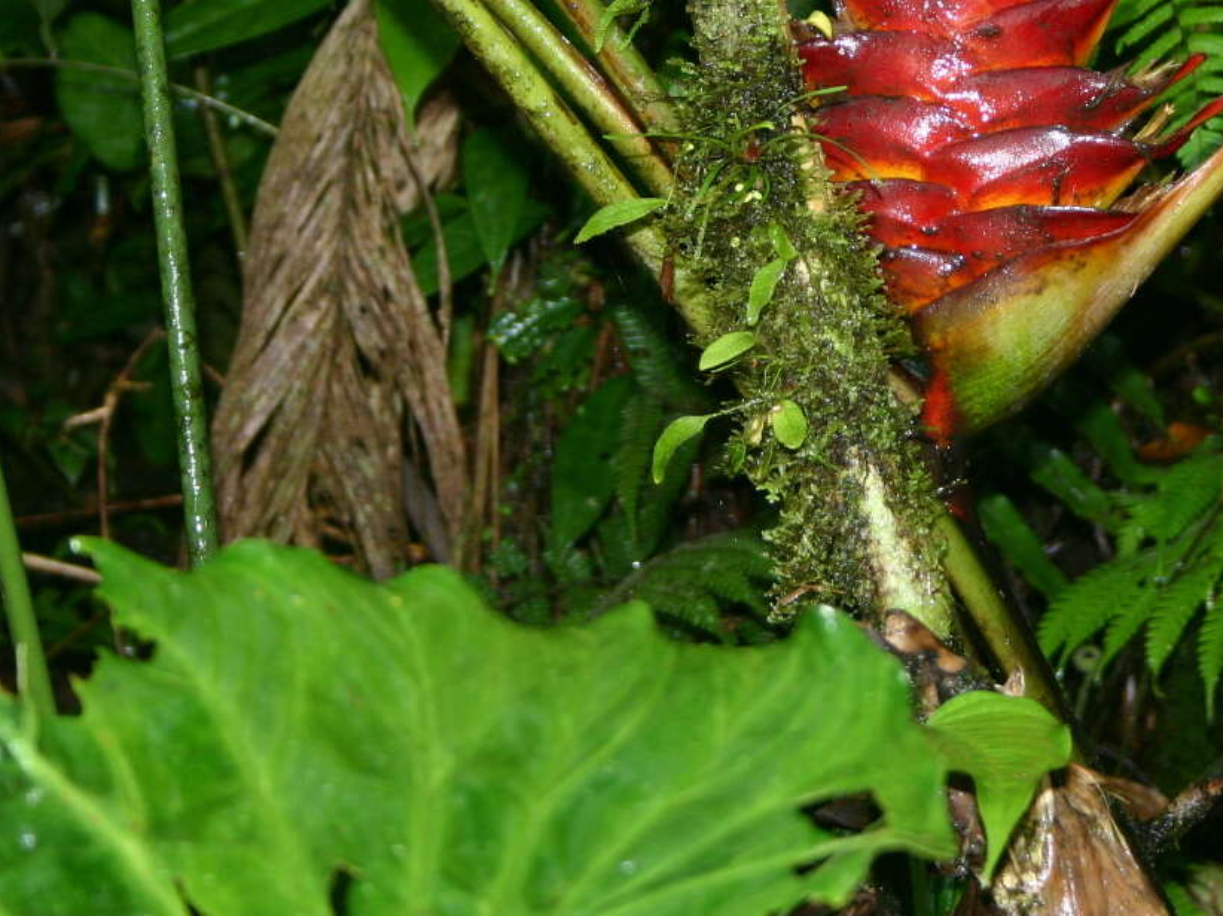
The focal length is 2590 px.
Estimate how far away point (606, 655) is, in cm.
77.6
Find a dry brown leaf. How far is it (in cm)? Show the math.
Position in the image: (341, 332)
Edges: (341, 12), (374, 574)
Span in pixels = sqrt((374 - 341)^2 + (574 - 12)^2) = 563 px
Physical span ≈ 29.0 cm
Depth = focal length * physical span / span in pixels = 2590 * 29.0 / 563 = 133.4 cm
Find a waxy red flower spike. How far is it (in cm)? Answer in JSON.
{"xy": [1010, 119], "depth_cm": 92.2}
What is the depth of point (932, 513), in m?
0.914
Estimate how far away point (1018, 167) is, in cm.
91.3
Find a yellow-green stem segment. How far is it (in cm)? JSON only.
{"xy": [153, 54], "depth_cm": 106.5}
